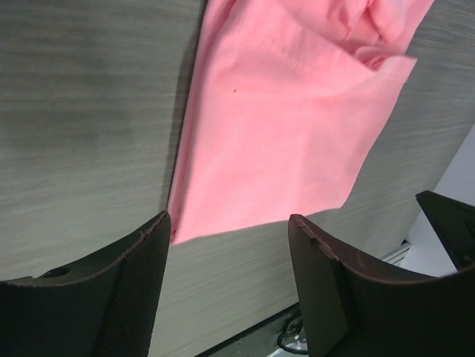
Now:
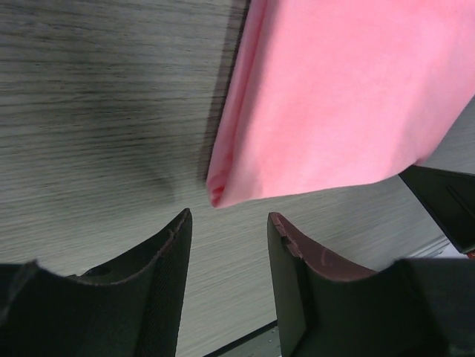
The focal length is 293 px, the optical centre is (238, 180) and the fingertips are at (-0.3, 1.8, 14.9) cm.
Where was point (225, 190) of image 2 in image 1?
[177, 232]
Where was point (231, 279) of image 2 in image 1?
[194, 296]
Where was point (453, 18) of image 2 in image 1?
[335, 106]
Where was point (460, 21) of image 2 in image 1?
[340, 109]
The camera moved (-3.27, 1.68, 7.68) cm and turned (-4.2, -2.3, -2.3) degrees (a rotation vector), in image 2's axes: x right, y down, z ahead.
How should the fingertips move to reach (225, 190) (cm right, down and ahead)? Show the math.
Match in image 1: (177, 232)
Lens distortion: small
Corrected for the turn = (177, 232) rotated by (4.2, 2.3, 2.3) degrees = (188, 208)
Shift in x = 188 - 225 = -37 px
Pixels from centre = 188 - 238 = -50 px
Depth = (focal length · move right - pixels from centre · move ahead) / shift = (293 · (-3.27) - (-50) · 7.68) / (-37) = (-958.11 - (-384)) / (-37) = -574.11 / (-37) = 15.5 cm
Right of the camera = (x - centre x) · depth / focal length = (225 - 238) · 15.5 / 293 = -0.7 cm
Down from the camera = (y - centre y) · depth / focal length = (190 - 180) · 15.5 / 293 = 0.5 cm
Offset = (right, down, depth) - fingertips = (-0.7, 0.5, 15.5) - (-0.3, 1.8, 14.9) = (-0.4, -1.3, 0.6) cm
If I closed now, would that point be between the fingertips? maybe
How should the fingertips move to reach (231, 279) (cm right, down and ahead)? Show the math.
Match in image 1: (194, 296)
Lens distortion: small
Corrected for the turn = (194, 296) rotated by (4.2, 2.3, 2.3) degrees = (203, 270)
Shift in x = 203 - 231 = -28 px
Pixels from centre = 203 - 238 = -35 px
Depth = (focal length · move right - pixels from centre · move ahead) / shift = (293 · (-3.27) - (-35) · 7.68) / (-28) = (-958.11 - (-268.8)) / (-28) = -689.31 / (-28) = 24.6 cm
Right of the camera = (x - centre x) · depth / focal length = (231 - 238) · 24.6 / 293 = -0.6 cm
Down from the camera = (y - centre y) · depth / focal length = (279 - 180) · 24.6 / 293 = 8.3 cm
Offset = (right, down, depth) - fingertips = (-0.6, 8.3, 24.6) - (-0.3, 1.8, 14.9) = (-0.3, 6.5, 9.7) cm
If I closed now, would that point be between the fingertips? no
